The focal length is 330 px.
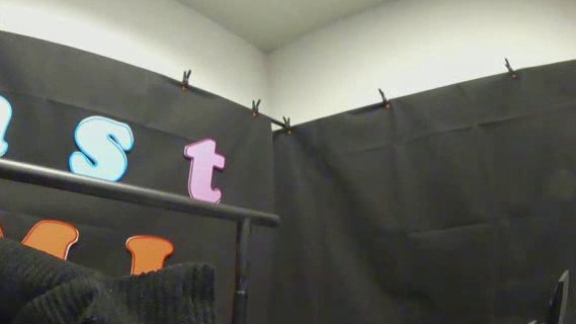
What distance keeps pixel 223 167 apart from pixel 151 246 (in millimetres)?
559

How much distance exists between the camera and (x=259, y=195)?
158.9 centimetres

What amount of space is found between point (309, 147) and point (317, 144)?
0.05 m

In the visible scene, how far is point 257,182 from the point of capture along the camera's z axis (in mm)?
1611

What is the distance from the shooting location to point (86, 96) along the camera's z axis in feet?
3.25

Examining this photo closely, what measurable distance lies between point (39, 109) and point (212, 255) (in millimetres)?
905

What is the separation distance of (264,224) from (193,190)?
2.840 feet

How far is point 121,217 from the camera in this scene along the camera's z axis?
938 mm

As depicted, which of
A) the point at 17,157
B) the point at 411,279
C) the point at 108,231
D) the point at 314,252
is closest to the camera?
the point at 17,157

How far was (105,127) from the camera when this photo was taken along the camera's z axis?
101.3 centimetres

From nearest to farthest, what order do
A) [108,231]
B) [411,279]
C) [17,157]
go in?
[17,157] < [108,231] < [411,279]

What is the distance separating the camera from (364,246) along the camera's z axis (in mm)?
1334

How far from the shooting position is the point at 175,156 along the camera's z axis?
1.23 meters

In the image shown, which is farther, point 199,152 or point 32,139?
point 199,152

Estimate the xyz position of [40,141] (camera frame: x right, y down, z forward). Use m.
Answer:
(-0.756, -0.100, 0.798)

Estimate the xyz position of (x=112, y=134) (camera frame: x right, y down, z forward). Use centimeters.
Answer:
(-61.2, -12.7, 102.8)

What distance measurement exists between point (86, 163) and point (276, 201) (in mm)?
1032

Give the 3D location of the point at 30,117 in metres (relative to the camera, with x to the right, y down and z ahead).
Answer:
(-0.800, -0.195, 0.793)

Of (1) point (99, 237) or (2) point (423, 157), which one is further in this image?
(2) point (423, 157)

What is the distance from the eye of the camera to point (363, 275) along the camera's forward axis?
1.27 metres

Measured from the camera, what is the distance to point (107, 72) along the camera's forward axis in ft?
3.62

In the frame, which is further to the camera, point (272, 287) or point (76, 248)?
point (272, 287)

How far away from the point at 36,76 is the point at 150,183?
0.62m
